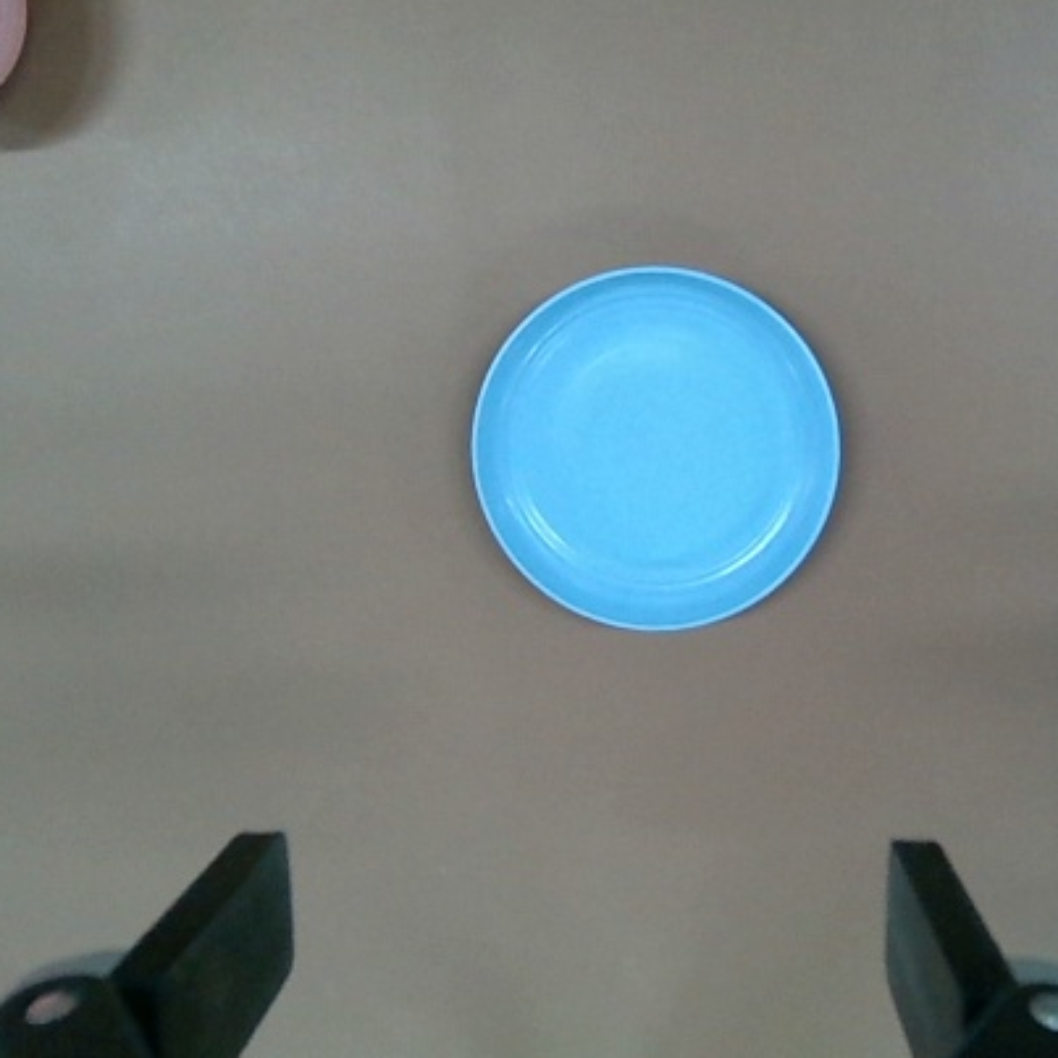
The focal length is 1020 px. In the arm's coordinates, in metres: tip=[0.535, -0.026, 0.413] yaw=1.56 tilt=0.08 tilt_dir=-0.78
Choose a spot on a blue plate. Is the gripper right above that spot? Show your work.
Blue plate: at (657, 447)
Spot straight below the gripper: (682, 470)
Error right in the image ≈ -0.014 m
Error up in the image ≈ 0.014 m
Image right, in the arm's axes = (cos(yaw), sin(yaw)) = (cos(1.56), sin(1.56)) = (0.011, 1.000)
Image up, in the arm's axes = (-sin(yaw), cos(yaw)) = (-1.000, 0.011)
Move = error right · image right + error up · image up = -0.014 · (0.011, 1.000) + 0.014 · (-1.000, 0.011) = (-0.014, -0.014) m
Goal = tip + move = (0.535, -0.026) + (-0.014, -0.014) = (0.521, -0.040) m
Distance to move = √((-0.014)² + (-0.014)²) = 0.01980 m
Lined up (within 0.02 m)? 0.01980 < 0.02, so yes
